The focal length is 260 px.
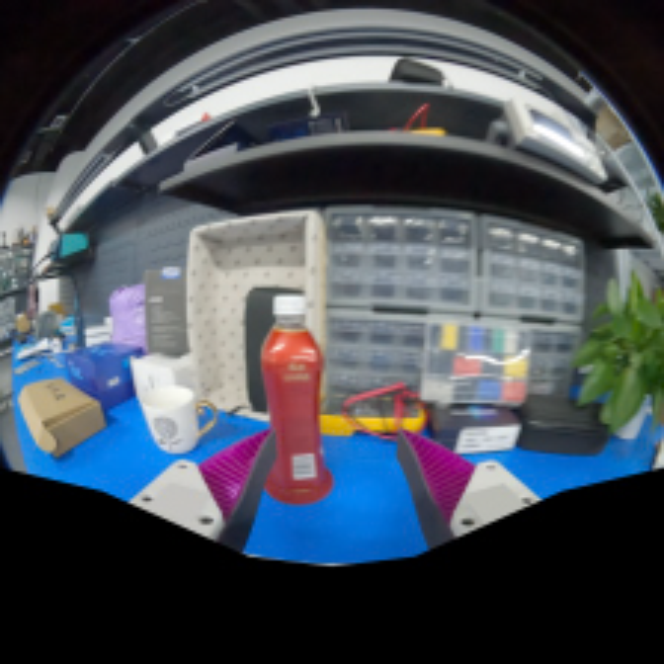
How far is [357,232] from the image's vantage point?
441 mm

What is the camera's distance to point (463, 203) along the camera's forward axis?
19.20 inches

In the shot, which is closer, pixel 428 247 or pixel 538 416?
pixel 538 416

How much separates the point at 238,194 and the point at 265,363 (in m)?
0.458

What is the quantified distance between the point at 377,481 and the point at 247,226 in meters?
0.440

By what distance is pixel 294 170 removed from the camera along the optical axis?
38.6 cm

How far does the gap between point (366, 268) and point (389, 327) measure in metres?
0.114

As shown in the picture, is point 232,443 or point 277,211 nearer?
point 232,443

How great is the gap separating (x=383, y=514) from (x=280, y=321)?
0.235 metres

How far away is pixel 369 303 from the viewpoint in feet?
1.505

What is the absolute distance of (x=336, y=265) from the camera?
46.0cm

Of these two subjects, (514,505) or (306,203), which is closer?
(514,505)

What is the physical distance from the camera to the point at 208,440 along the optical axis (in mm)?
355

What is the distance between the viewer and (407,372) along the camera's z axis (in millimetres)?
460

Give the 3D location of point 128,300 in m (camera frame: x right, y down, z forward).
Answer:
(-0.529, -0.077, 0.507)

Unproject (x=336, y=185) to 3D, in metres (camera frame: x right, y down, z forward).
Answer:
(0.005, -0.293, 0.465)

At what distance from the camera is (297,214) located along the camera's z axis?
36.7 cm
